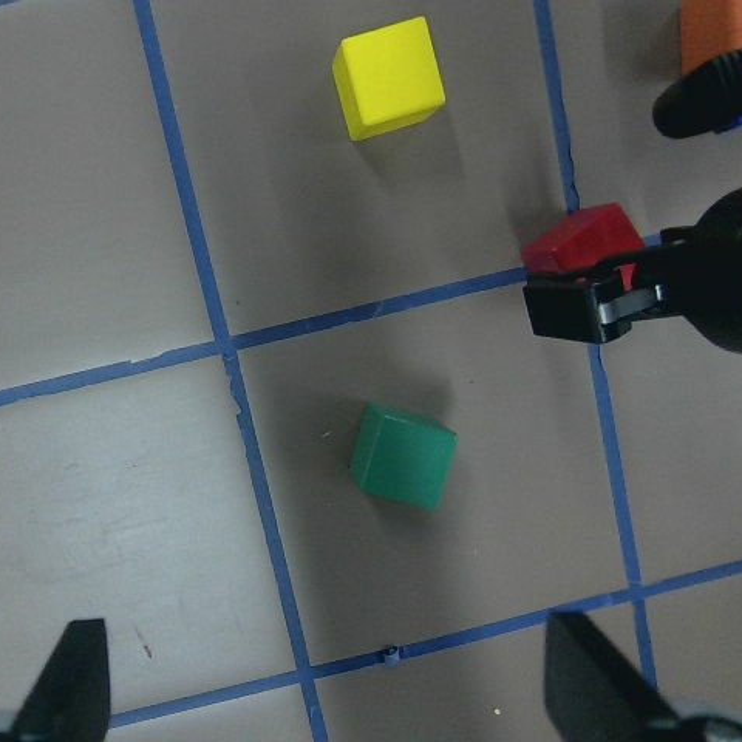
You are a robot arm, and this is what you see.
Relative to where the gripper currently aims, the red block located at (599, 232) lies 18.1 centimeters to the right and 11.0 centimeters up.
The alignment correction needed for the yellow cube in the tool frame is 5.4 centimeters to the right and 20.0 centimeters up.
Along the tool axis, the red block located at (599, 232) sits beyond the tool tip by 27.6 centimeters.
